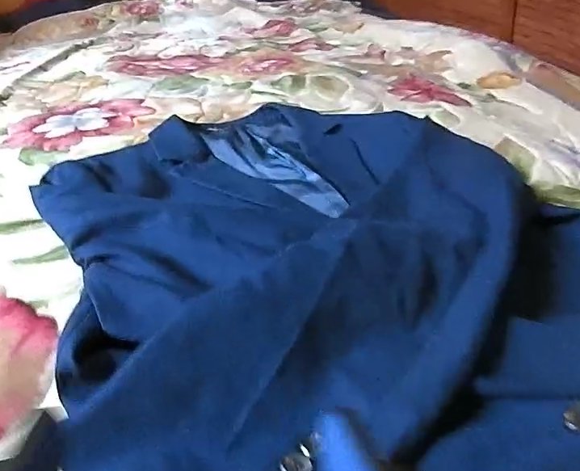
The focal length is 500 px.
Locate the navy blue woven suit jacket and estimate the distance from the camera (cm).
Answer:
(368,318), 24.4 cm

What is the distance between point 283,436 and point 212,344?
5.3 cm

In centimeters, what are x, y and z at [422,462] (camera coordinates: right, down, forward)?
(6.1, 9.5, 19.4)

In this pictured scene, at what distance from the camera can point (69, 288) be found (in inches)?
11.88

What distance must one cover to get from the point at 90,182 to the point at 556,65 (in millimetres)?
1048

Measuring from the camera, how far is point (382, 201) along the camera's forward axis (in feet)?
1.262

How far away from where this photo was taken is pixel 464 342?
23.4 centimetres

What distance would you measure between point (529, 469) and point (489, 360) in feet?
0.207

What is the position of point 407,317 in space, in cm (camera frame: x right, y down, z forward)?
(6.2, 4.1, 25.2)

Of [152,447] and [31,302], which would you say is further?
[31,302]

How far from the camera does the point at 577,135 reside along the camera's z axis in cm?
61.7

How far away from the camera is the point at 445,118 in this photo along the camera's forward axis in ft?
2.047

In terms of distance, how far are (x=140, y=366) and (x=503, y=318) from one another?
0.638ft

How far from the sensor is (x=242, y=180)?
1.394ft

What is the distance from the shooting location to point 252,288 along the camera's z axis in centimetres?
23.5

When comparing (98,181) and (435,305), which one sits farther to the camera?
(98,181)

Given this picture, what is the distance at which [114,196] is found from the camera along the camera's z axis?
1.120 feet

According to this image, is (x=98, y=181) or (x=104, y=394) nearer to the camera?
(x=104, y=394)
